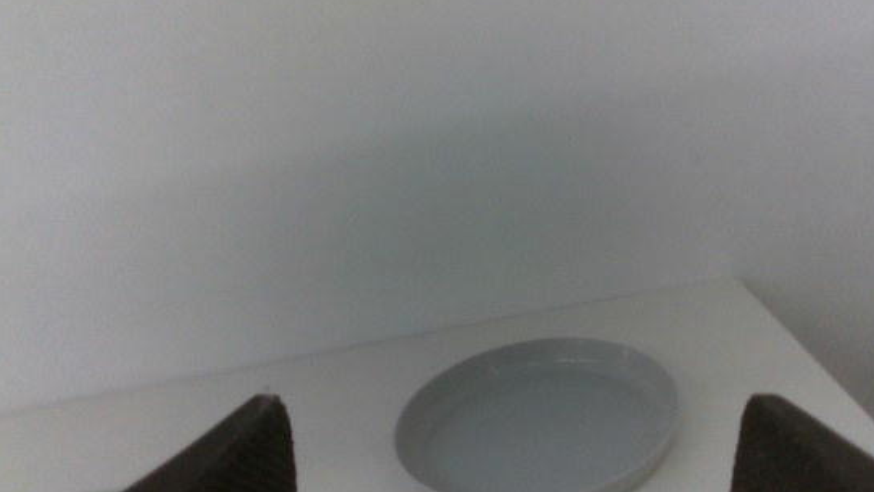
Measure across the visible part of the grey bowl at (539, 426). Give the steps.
Physical size ≈ 18.1 cm
Edges: (395, 445), (679, 416)
Size in the image = √((679 - 395)² + (445 - 416)²) = 285 px
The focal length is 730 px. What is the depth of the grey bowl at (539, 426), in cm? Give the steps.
Distance = focal length · physical size / size in the image = 730 · 18.1 / 285 = 46.4 cm
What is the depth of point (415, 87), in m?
0.600
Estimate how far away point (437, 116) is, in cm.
60.8
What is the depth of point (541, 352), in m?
0.556
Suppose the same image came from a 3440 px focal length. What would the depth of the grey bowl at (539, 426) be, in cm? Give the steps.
Distance = focal length · physical size / size in the image = 3440 · 18.1 / 285 = 218.5 cm
